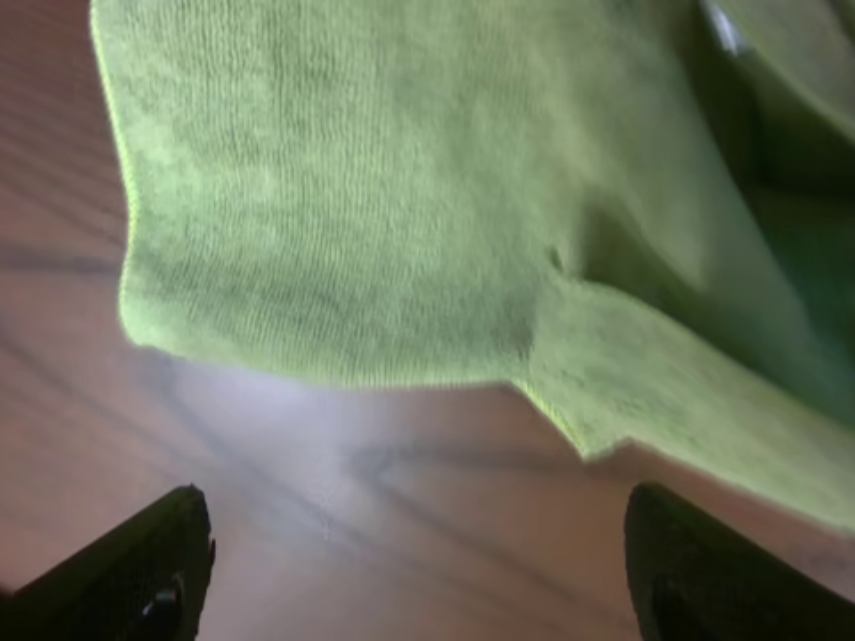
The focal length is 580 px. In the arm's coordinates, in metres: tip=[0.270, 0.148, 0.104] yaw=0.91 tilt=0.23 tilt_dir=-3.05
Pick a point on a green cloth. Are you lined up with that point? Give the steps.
Green cloth: at (471, 193)
Going straight down, the gripper lands at: (459, 339)
Offset right in the picture: about 0.003 m
Offset up in the picture: about 0.049 m
Picture right, in the arm's axes = (cos(yaw), sin(yaw)) = (cos(0.91), sin(0.91)) = (0.614, 0.790)
Picture up, in the arm's axes = (-sin(yaw), cos(yaw)) = (-0.790, 0.614)
Move = offset right * picture right + offset up * picture up = 0.003 * (0.614, 0.790) + 0.049 * (-0.790, 0.614) = (-0.037, 0.032) m
New position = tip + move = (0.270, 0.148) + (-0.037, 0.032) = (0.233, 0.180) m
Length of the move = sqrt((-0.037)^2 + 0.032^2) = 0.049 m
Lined up (within 0.02 m)? 0.049 >= 0.02, so no
